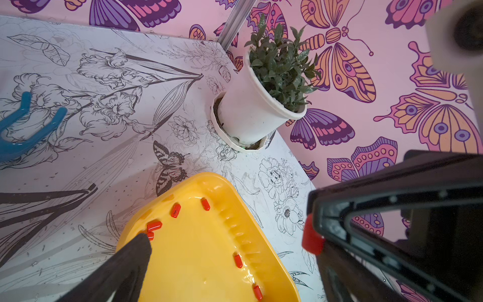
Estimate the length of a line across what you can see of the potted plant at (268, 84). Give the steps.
Physical size ≈ 16.0 cm
Opposite edges: (239, 72), (307, 102)
Size in pixels = √((307 - 239)² + (102 - 72)²) = 74 px
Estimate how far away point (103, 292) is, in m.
0.06
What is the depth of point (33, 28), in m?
0.26
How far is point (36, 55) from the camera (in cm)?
24.8
